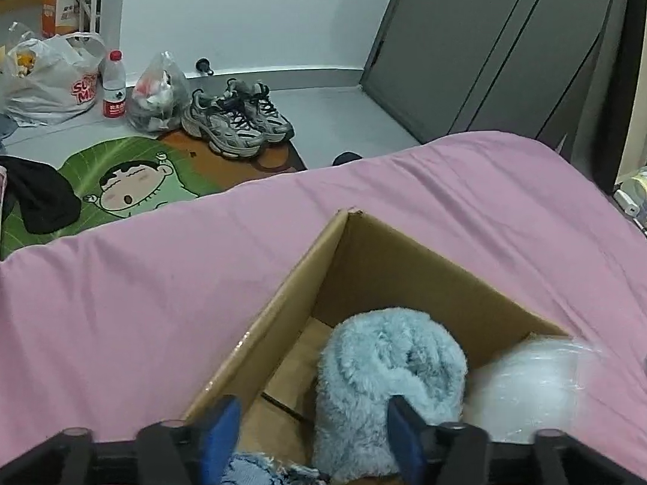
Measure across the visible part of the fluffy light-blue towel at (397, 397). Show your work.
Physical span ≈ 7.4 cm
Endpoints: (316, 392), (462, 401)
Span in pixels = √((462 - 316)² + (401 - 392)²) = 146 px
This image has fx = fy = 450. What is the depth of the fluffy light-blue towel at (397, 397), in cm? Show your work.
Distance = focal length × physical span / span in pixels = 450 × 7.4 / 146 = 22.8 cm
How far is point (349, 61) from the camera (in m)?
1.475
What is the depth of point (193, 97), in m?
1.062
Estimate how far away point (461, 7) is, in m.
1.119
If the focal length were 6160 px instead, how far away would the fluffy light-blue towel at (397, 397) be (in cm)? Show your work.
Distance = focal length × physical span / span in pixels = 6160 × 7.4 / 146 = 312.2 cm
